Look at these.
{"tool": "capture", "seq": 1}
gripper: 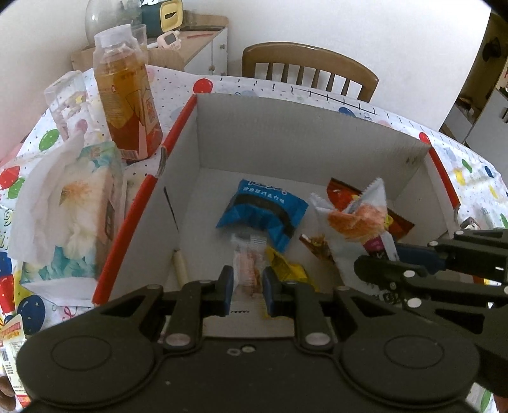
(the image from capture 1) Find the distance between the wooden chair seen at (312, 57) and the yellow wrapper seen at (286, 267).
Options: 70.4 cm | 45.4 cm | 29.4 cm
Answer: 70.4 cm
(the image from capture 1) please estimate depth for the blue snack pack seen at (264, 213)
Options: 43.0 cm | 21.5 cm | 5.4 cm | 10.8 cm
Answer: 21.5 cm
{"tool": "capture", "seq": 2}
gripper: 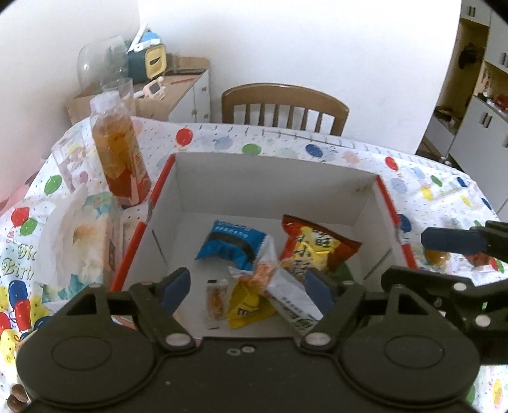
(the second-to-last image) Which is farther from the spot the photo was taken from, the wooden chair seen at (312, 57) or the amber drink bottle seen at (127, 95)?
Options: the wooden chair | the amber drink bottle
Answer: the wooden chair
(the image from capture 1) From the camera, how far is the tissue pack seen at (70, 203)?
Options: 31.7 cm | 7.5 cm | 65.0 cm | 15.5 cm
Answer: 15.5 cm
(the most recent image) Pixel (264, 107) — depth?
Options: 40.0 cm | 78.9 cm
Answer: 78.9 cm
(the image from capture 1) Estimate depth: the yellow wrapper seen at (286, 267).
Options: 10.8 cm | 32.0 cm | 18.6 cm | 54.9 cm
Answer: 18.6 cm
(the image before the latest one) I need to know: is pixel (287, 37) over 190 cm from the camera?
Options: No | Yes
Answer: No
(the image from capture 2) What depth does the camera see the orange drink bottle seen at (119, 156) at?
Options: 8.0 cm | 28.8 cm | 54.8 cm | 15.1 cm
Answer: 28.8 cm
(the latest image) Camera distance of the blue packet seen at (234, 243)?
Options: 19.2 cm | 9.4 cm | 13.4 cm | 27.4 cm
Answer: 27.4 cm
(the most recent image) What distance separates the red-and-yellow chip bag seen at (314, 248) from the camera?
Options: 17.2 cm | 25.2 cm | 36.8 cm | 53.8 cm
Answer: 25.2 cm
